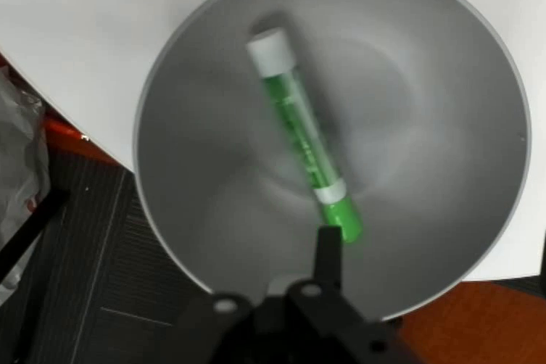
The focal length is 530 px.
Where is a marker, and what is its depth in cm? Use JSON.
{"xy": [303, 133], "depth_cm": 26.0}
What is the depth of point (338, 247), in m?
0.146
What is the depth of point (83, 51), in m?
0.254
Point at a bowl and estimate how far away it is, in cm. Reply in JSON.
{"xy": [455, 114], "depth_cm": 26.9}
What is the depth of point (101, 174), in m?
1.074
